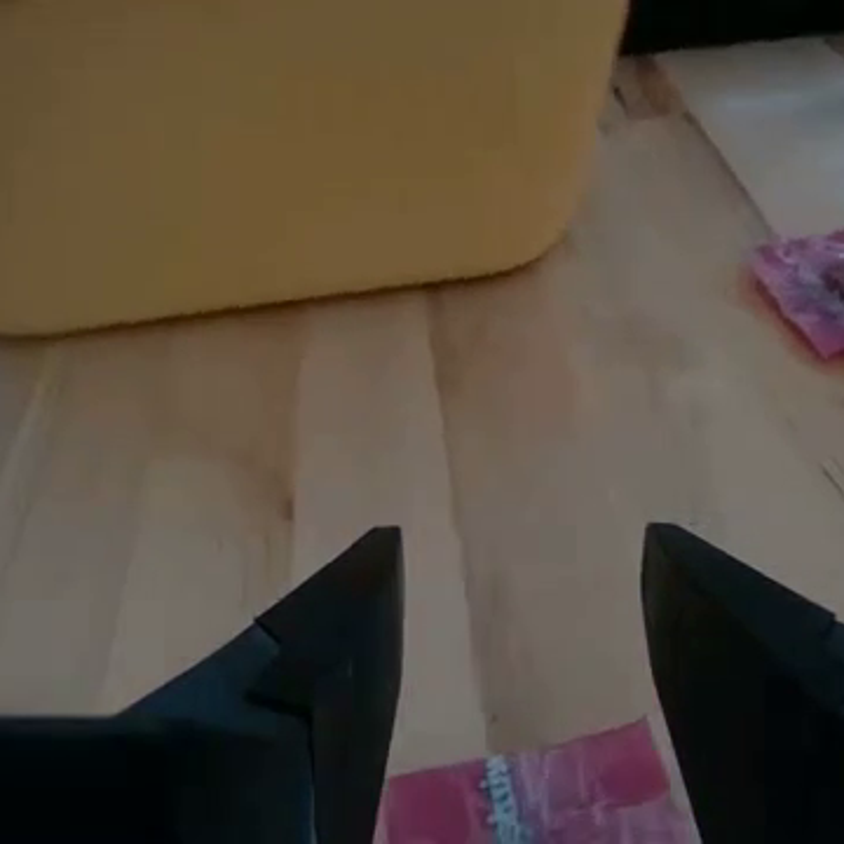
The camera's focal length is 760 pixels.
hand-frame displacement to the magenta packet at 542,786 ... 0.013 m to the right, 0.076 m down, 0.030 m forward
